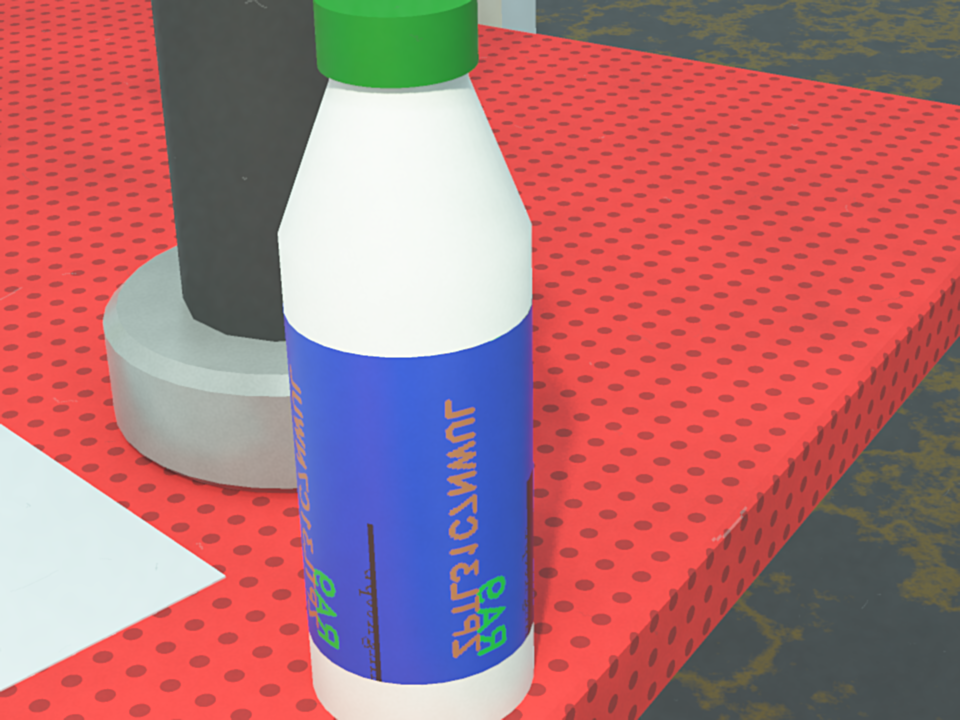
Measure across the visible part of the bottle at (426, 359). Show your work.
Actual span ~ 4.8 cm
Opposite edges: (288, 361), (532, 358)
Apparent span = sqrt((532 - 288)**2 + (361 - 358)**2) = 244 px
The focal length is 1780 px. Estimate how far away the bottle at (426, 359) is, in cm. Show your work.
Depth = focal length * actual span / apparent span = 1780 * 4.8 / 244 = 35.0 cm
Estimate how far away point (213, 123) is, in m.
0.437
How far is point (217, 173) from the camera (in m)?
0.443
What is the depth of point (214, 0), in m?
0.421
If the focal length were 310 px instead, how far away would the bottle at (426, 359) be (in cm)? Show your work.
Depth = focal length * actual span / apparent span = 310 * 4.8 / 244 = 6.1 cm
